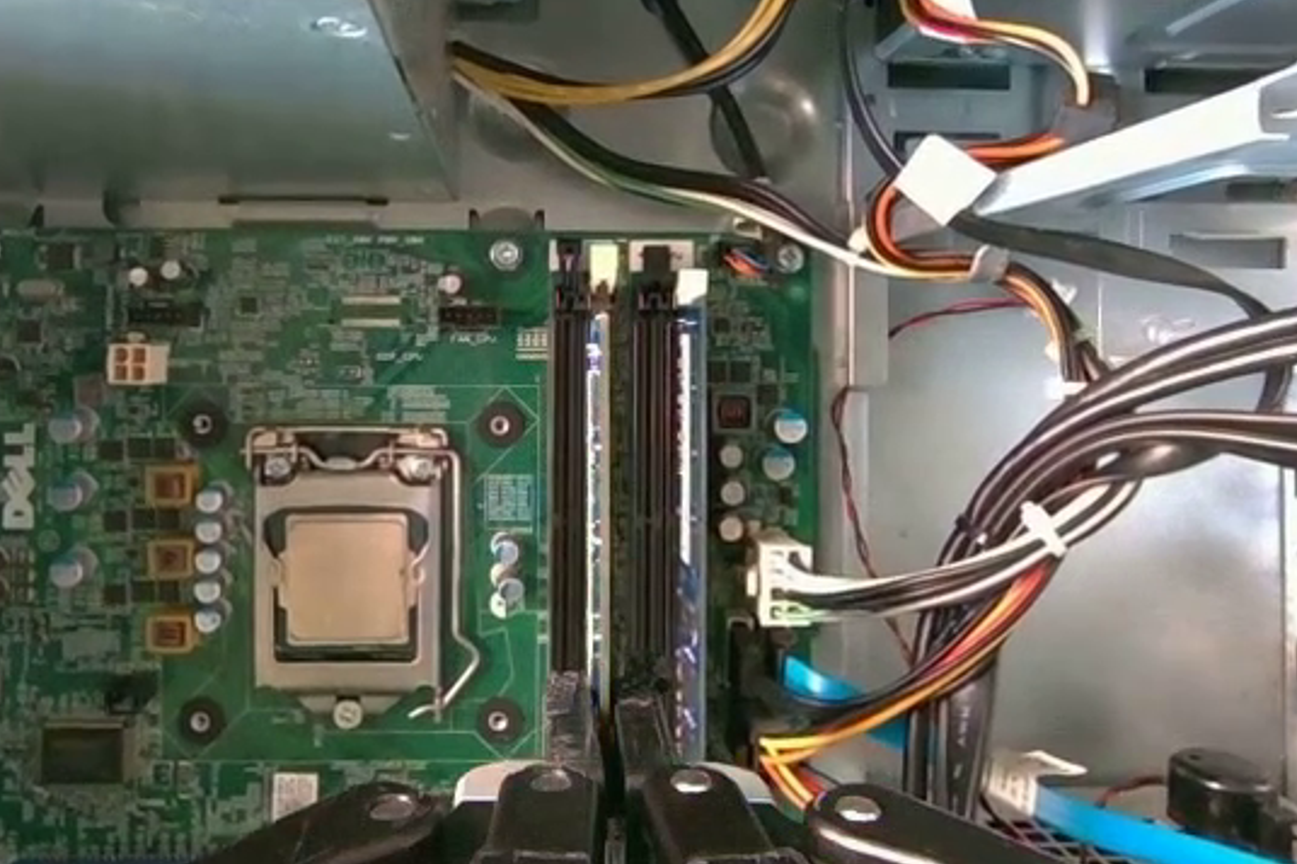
Operator: Width across the CPU socket, please. Use inches. Leave out the unit.
Robot: 1.8
Operator: Could you estimate how far the green motherboard is from the camera? Use inches. Leave out the unit.
Robot: 9.5
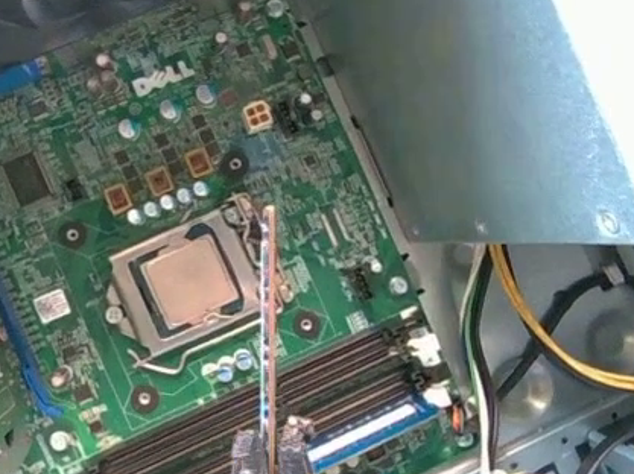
Operator: Could you estimate how far the motherboard is from the camera? Use inches. Leave out the unit.
Robot: 10.0
